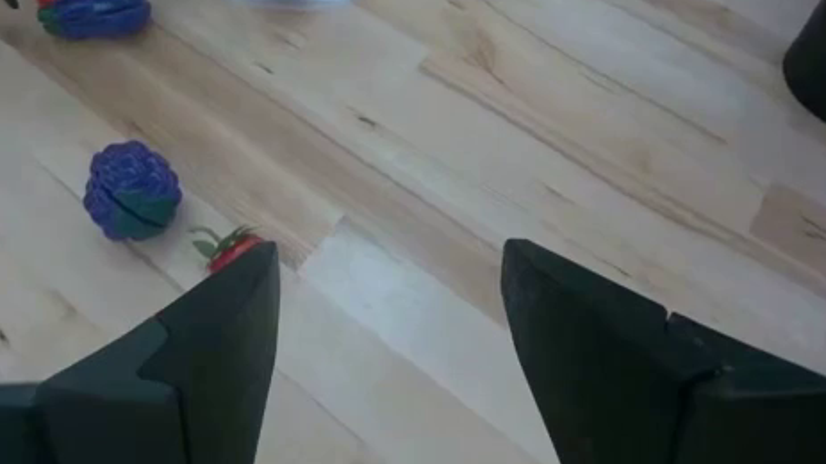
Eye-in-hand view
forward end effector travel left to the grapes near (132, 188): 17 cm
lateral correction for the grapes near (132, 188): left
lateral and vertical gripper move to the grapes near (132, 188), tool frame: 12 cm left / 6 cm down
